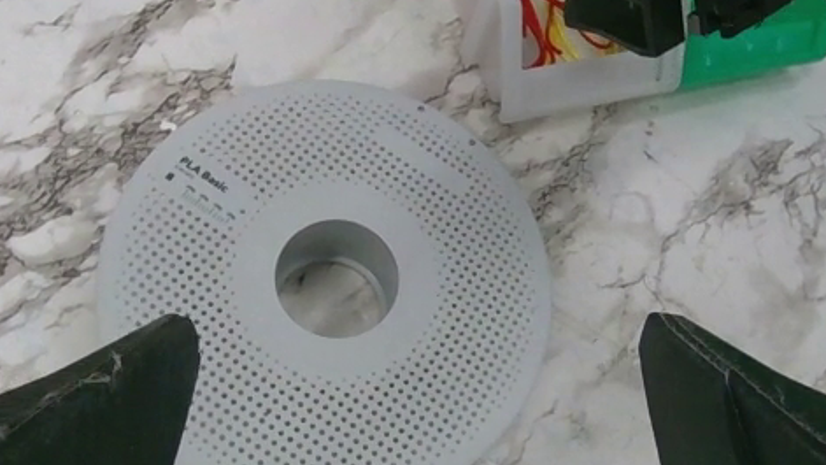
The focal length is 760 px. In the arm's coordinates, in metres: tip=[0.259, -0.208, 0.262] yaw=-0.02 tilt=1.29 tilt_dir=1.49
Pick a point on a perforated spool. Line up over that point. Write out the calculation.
Perforated spool: at (341, 423)
Going straight down, the gripper lands at: (336, 452)
Offset right in the picture: about 0.001 m
Offset up in the picture: about 0.012 m
Picture right, in the arm's axes = (cos(yaw), sin(yaw)) = (cos(-0.02), sin(-0.02)) = (1.000, -0.020)
Picture up, in the arm's axes = (-sin(yaw), cos(yaw)) = (0.020, 1.000)
Move = offset right * picture right + offset up * picture up = 0.001 * (1.000, -0.020) + 0.012 * (0.020, 1.000) = (0.001, 0.012) m
Target = tip + move = (0.259, -0.208) + (0.001, 0.012) = (0.260, -0.196) m
Length of the move = sqrt(0.001^2 + 0.012^2) = 0.012 m
Lined up before moving (within 0.02 m)? 0.012 < 0.02, so yes
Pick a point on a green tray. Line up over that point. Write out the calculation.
Green tray: at (790, 41)
Going straight down, the gripper lands at: (336, 452)
Offset right in the picture: about 0.277 m
Offset up in the picture: about 0.268 m
Picture right, in the arm's axes = (cos(yaw), sin(yaw)) = (cos(-0.02), sin(-0.02)) = (1.000, -0.020)
Picture up, in the arm's axes = (-sin(yaw), cos(yaw)) = (0.020, 1.000)
Move = offset right * picture right + offset up * picture up = 0.277 * (1.000, -0.020) + 0.268 * (0.020, 1.000) = (0.282, 0.262) m
Target = tip + move = (0.259, -0.208) + (0.282, 0.262) = (0.541, 0.054) m
Length of the move = sqrt(0.282^2 + 0.262^2) = 0.385 m
Lined up before moving (within 0.02 m)? 0.385 >= 0.02, so no
